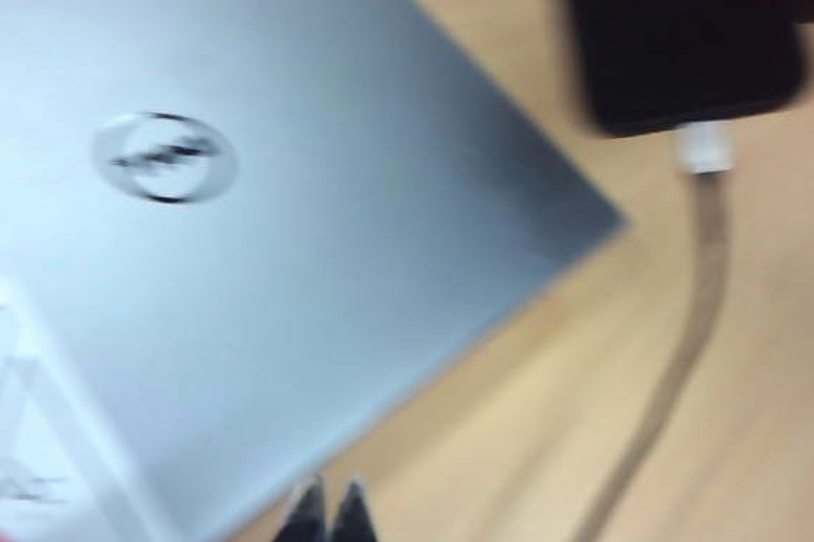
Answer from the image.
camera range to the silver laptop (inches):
9
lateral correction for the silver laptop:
left
